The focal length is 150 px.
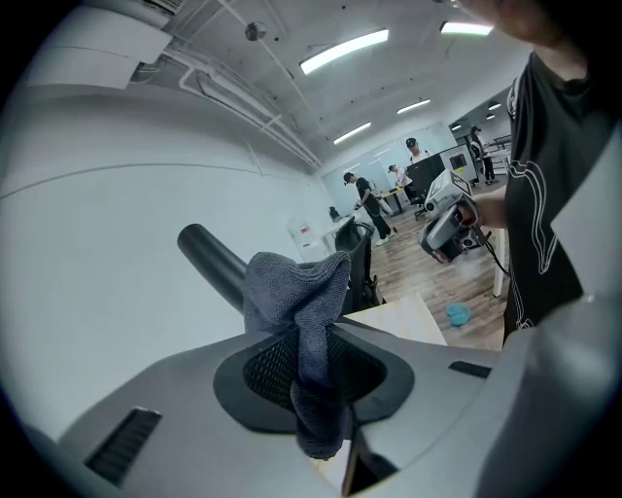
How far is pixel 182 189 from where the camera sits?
85.3cm

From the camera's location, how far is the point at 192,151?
1.018 m

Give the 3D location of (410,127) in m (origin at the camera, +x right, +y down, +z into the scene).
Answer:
(3.218, -3.918, 3.308)

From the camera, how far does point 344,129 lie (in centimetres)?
388.8

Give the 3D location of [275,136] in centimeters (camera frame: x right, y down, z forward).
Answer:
(-60.4, -199.6, 216.0)

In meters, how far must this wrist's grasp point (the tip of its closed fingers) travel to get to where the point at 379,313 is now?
0.550

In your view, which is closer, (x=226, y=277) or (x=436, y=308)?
(x=226, y=277)

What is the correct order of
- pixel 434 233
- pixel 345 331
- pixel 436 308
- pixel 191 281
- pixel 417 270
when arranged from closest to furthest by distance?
pixel 345 331, pixel 434 233, pixel 191 281, pixel 436 308, pixel 417 270

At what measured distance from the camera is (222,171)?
129.6 centimetres

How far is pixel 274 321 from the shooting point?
10.0 centimetres

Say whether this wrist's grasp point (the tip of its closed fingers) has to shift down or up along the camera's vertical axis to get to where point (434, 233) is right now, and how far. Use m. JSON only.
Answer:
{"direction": "up", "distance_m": 0.079}

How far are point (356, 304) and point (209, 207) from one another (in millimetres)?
1303

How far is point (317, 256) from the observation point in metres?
2.027

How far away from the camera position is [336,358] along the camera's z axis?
0.088 meters

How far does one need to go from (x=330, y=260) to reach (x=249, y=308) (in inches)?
2.96

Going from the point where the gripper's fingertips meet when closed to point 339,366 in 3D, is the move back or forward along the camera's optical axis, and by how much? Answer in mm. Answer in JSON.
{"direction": "back", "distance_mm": 24}

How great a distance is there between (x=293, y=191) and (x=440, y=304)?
2909mm

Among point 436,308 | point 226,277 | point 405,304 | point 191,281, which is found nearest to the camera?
point 226,277

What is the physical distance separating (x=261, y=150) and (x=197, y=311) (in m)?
2.762

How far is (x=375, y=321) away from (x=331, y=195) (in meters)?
5.104

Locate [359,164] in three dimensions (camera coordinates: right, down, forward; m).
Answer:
(1.629, -2.834, 4.325)

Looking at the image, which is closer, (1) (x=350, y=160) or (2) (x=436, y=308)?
(2) (x=436, y=308)

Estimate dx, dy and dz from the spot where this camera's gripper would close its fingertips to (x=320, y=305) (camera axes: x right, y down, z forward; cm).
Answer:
(-0.1, -1.4, -1.0)

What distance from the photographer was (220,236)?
41.09 inches

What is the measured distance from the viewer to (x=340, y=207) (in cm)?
514.6

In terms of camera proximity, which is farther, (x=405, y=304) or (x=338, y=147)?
(x=338, y=147)

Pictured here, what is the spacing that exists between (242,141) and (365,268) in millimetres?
2507
